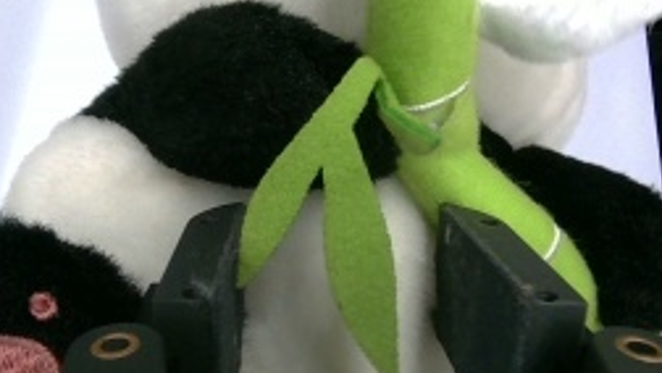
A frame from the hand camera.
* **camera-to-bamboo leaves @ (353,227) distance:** 9 cm
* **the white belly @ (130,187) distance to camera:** 10 cm
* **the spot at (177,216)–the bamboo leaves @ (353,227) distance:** 3 cm
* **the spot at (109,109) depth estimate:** 11 cm
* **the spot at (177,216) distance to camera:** 10 cm
